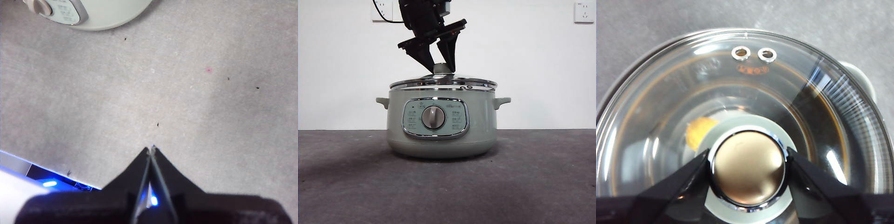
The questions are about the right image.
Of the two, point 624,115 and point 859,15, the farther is point 859,15.
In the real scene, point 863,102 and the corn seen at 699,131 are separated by 14.0 cm, point to point.
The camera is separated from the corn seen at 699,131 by 19.0 cm.
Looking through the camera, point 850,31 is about 37.8 cm away.
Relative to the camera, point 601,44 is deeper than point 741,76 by 14.3 cm.
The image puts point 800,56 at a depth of 18.4 cm.
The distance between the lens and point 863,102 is 17.1 cm.
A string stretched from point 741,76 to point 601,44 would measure 27.9 cm.
